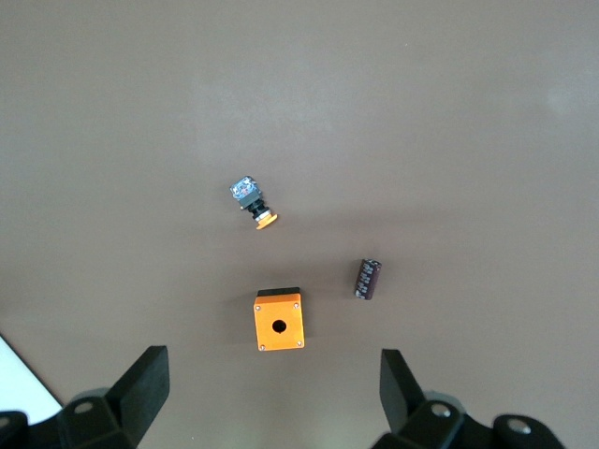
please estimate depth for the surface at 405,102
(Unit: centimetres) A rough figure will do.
Roughly 56 centimetres.
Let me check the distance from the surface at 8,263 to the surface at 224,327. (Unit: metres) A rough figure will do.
Roughly 0.37 metres.
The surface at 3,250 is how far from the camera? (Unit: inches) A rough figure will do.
Roughly 23 inches.
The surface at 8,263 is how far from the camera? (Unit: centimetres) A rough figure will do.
Roughly 60 centimetres.
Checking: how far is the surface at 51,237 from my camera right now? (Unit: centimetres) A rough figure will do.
Roughly 59 centimetres.
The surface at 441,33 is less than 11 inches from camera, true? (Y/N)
N.
